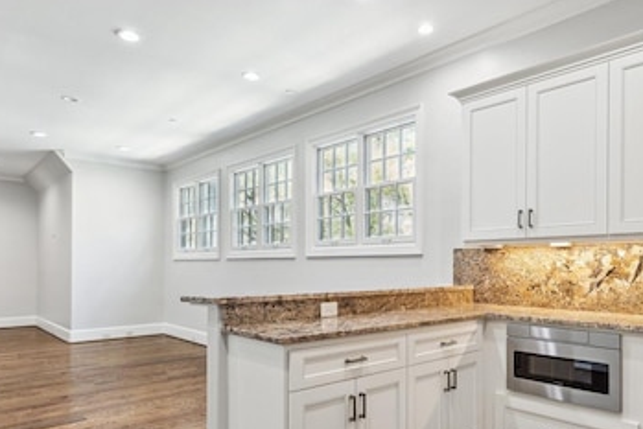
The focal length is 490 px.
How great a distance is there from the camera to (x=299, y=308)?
2.47m

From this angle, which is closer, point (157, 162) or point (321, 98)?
point (321, 98)

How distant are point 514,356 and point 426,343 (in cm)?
67

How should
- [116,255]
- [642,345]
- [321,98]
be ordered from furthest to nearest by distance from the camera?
[116,255]
[321,98]
[642,345]

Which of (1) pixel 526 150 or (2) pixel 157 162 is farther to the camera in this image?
(2) pixel 157 162

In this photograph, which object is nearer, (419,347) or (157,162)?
(419,347)

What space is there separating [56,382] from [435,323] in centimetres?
424

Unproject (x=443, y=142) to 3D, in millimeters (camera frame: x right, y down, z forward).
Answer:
(979, -552, 4015)

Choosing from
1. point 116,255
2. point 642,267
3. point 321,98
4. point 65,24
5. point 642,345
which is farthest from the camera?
point 116,255

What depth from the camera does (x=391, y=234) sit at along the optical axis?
4.45 metres

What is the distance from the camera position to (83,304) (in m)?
7.43

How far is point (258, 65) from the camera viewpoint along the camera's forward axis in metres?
4.38

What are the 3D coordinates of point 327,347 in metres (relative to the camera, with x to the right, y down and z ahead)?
(0.02, 0.58, 2.06)

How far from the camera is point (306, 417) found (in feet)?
6.45

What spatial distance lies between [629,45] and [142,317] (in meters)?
7.49

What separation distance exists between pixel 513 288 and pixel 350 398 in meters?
1.84

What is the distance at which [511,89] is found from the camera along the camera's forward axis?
10.6 ft

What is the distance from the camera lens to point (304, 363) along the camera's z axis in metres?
1.98

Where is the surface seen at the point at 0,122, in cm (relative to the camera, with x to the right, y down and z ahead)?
(-377, -104, 603)

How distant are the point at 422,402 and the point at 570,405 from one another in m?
0.83

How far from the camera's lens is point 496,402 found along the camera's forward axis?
9.39 feet

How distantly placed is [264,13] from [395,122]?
151cm

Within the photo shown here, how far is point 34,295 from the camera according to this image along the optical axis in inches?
366
